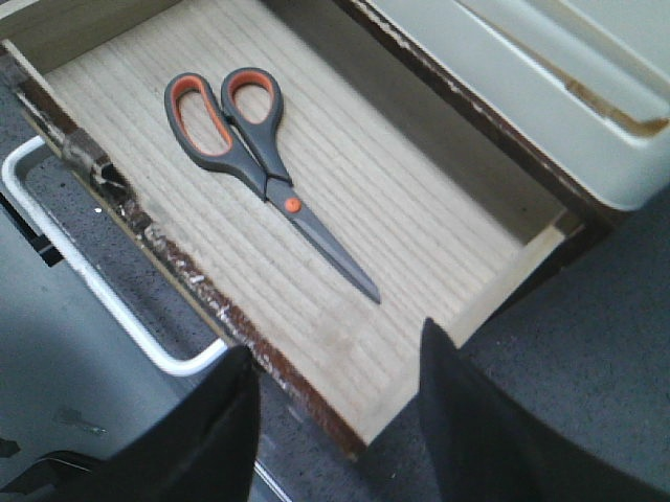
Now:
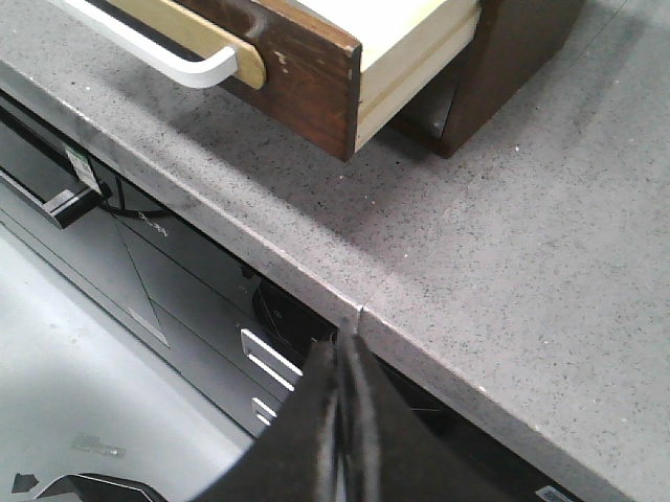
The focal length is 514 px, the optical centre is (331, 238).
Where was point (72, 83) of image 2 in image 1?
[62, 184]
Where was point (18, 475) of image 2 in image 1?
[2, 440]
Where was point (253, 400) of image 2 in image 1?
hidden
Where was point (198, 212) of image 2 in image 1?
hidden
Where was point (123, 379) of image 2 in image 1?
[109, 355]
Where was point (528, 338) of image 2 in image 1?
out of view
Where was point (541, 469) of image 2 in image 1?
out of view
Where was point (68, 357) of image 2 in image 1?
[57, 325]
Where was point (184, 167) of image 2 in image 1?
[173, 324]
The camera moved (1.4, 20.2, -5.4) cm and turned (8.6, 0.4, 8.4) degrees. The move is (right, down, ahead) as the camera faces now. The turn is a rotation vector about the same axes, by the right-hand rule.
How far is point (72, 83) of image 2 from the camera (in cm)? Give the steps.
Match in image 1: (62, 184)
Lens distortion: small
Corrected for the turn = (62, 184) rotated by (-8.6, -0.4, -8.4) degrees = (58, 301)
Parallax in y = 301 - 83 = 218 px
Pixels from centre = 301 - 238 = 63 px
Depth = (focal length × move down - pixels from centre × move ahead) / parallax = (514 × 20.2 - 63 × (-5.4)) / 218 = (10382.8 - (-340.2)) / 218 = 10723 / 218 = 49.2 cm
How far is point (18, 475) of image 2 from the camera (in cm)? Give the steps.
Match in image 1: (2, 440)
Lens distortion: small
Corrected for the turn = (2, 440) rotated by (-8.6, -0.4, -8.4) degrees = (11, 589)
Parallax in y = 589 - 475 = 114 px
Pixels from centre = 589 - 238 = 351 px
Depth = (focal length × move down - pixels from centre × move ahead) / parallax = (514 × 20.2 - 351 × (-5.4)) / 114 = (10382.8 - (-1895.4)) / 114 = 12278.2 / 114 = 107.7 cm
